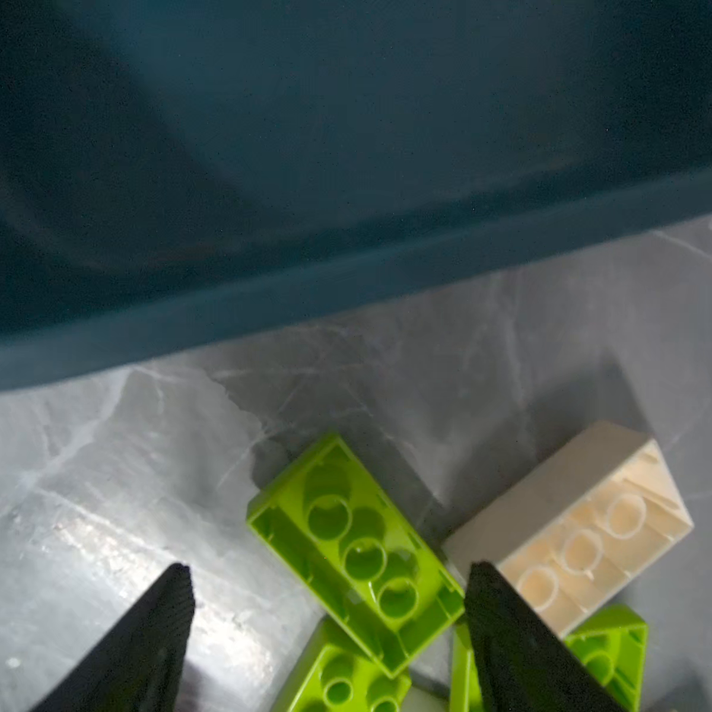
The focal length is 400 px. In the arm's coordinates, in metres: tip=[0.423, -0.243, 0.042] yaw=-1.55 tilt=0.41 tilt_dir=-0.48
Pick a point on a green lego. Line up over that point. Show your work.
Green lego: at (357, 555)
Going straight down, the gripper lands at: (319, 548)
Offset right in the image ~ 0.012 m
Offset up in the image ~ -0.004 m
Image right, in the arm's axes = (cos(yaw), sin(yaw)) = (cos(-1.55), sin(-1.55)) = (0.021, -1.000)
Image up, in the arm's axes = (-sin(yaw), cos(yaw)) = (1.000, 0.021)
Move = offset right * image right + offset up * image up = 0.012 * (0.021, -1.000) + (-0.004) * (1.000, 0.021) = (-0.004, -0.012) m
Goal = tip + move = (0.423, -0.243) + (-0.004, -0.012) = (0.419, -0.255) m
Distance to move = sqrt((-0.004)**2 + (-0.012)**2) = 0.013 m
Lined up to begin with (within 0.02 m)? 0.013 < 0.02, so yes
